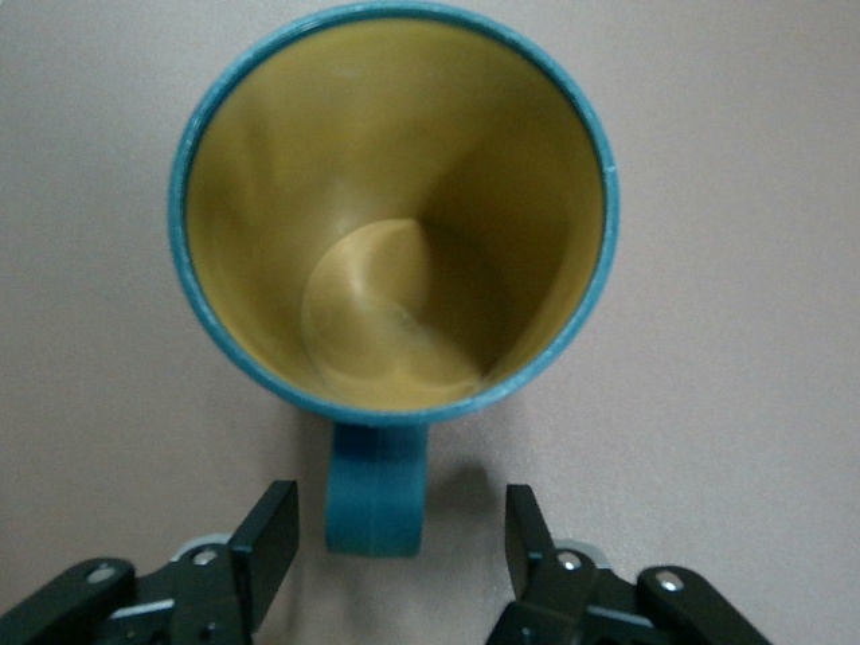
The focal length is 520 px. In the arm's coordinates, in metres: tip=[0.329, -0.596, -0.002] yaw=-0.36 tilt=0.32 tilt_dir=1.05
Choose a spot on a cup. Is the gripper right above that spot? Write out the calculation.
Cup: pixel (393, 200)
Spot straight below the gripper: (401, 525)
Gap right in the picture ≈ -0.001 m
Gap up in the picture ≈ 0.105 m
Picture right, in the arm's axes = (cos(yaw), sin(yaw)) = (cos(-0.36), sin(-0.36)) = (0.936, -0.352)
Picture up, in the arm's axes = (-sin(yaw), cos(yaw)) = (0.352, 0.936)
Move = gap right × picture right + gap up × picture up = -0.001 × (0.936, -0.352) + 0.105 × (0.352, 0.936) = (0.036, 0.099) m
Goal = tip + move = (0.329, -0.596) + (0.036, 0.099) = (0.365, -0.497) m
Length of the move = √(0.036² + 0.099²) = 0.105 m
Lined up (within 0.02 m)? 0.105 ≥ 0.02, so no
